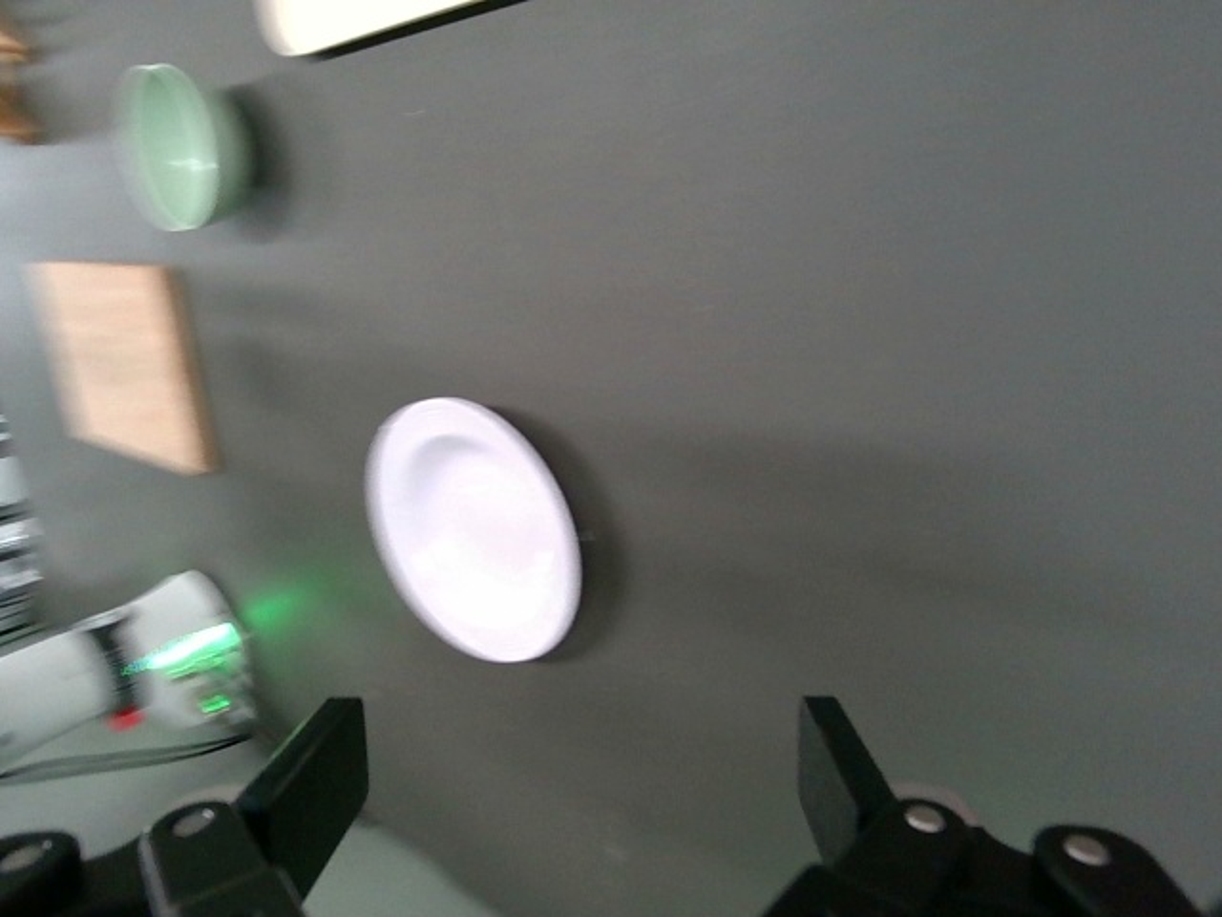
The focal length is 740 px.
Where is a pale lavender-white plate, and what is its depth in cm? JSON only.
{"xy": [474, 532], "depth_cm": 61.8}
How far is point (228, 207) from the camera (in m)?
0.66
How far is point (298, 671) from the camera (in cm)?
90.6
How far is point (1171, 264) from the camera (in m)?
0.31
